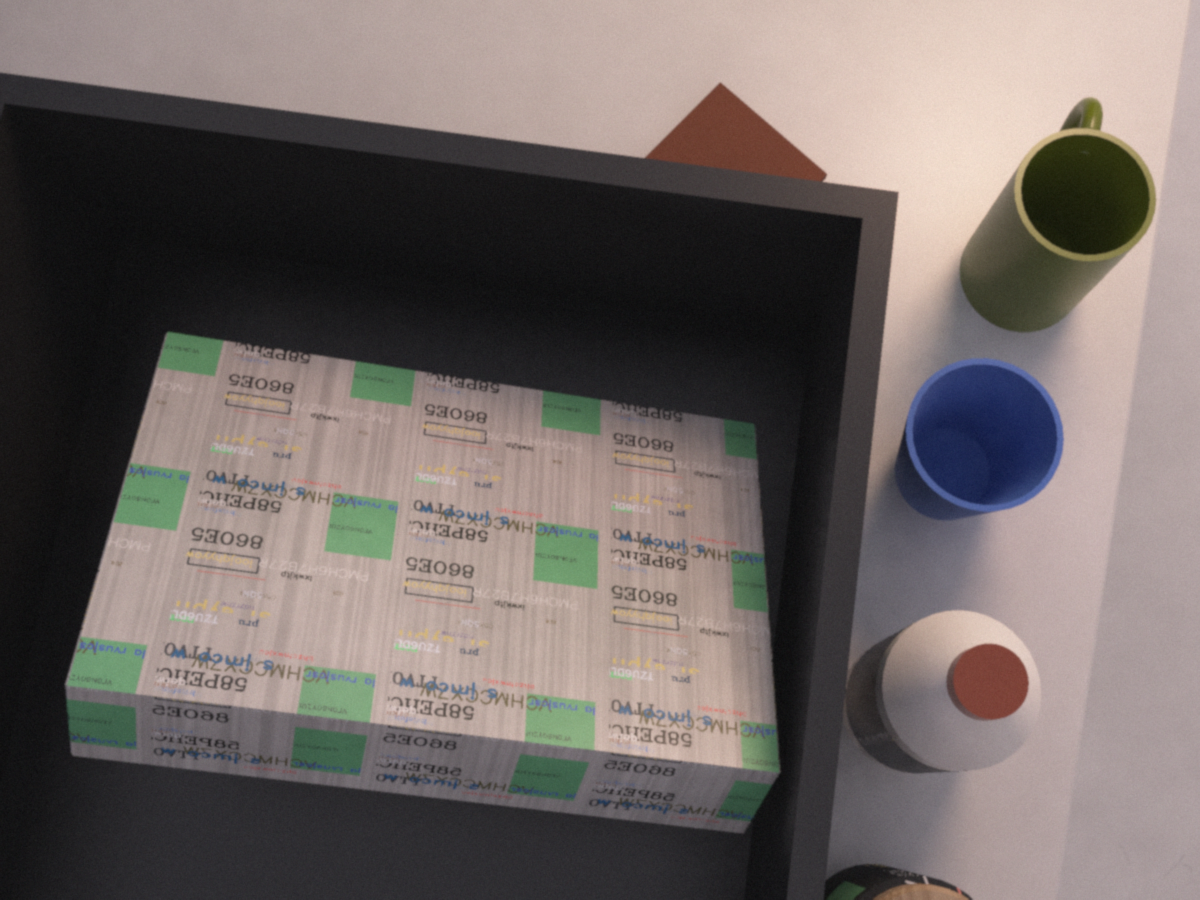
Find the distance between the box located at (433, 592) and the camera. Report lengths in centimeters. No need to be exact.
65 cm

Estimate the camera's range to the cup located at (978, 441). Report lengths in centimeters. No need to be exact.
80 cm

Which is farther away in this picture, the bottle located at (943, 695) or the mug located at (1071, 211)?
the mug

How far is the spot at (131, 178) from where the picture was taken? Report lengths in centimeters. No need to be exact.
73 cm

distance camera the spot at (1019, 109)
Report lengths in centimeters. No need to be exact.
85 cm

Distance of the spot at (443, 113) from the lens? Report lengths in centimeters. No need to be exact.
85 cm

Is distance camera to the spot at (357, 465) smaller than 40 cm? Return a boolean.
false

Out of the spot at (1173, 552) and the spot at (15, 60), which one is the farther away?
the spot at (1173, 552)

